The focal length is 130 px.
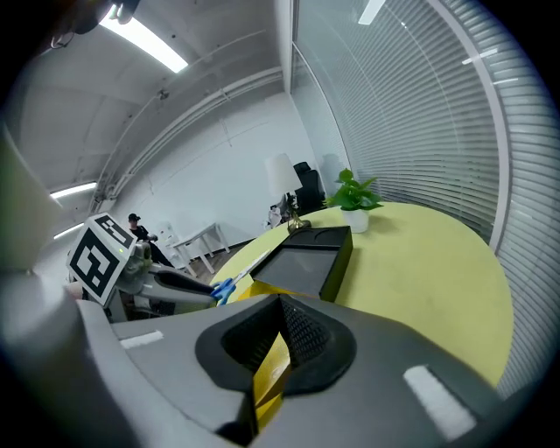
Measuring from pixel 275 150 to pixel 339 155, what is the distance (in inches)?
56.83

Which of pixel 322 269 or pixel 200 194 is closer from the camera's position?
pixel 322 269

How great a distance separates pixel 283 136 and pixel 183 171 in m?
2.250

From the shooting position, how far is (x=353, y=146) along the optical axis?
0.872 meters

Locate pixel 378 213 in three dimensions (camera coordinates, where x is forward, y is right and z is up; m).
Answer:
(0.526, 0.451, 0.056)

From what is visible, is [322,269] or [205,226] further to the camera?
[205,226]

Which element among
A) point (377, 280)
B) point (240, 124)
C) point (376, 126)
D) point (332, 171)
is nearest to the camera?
point (377, 280)

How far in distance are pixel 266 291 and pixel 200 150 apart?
9.984 ft

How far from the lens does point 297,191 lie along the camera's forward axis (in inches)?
90.31

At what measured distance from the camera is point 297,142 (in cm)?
215.0

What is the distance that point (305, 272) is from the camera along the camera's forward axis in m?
0.288

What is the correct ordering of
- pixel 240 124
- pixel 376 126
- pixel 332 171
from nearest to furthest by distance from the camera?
pixel 376 126 < pixel 332 171 < pixel 240 124

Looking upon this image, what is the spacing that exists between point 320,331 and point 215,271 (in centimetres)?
256.2

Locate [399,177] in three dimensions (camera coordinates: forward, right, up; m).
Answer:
(0.555, 0.651, 0.263)

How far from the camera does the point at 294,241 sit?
1.342ft

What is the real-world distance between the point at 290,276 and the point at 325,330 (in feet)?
0.769

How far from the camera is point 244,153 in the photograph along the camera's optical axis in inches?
89.71

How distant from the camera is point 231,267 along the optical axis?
0.571 metres

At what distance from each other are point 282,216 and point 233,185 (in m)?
1.217

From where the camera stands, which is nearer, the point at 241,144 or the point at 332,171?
the point at 332,171

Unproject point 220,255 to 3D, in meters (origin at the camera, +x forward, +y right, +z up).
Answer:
(2.884, -1.382, -0.696)

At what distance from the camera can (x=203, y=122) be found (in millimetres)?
2067

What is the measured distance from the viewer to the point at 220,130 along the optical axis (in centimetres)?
213.3
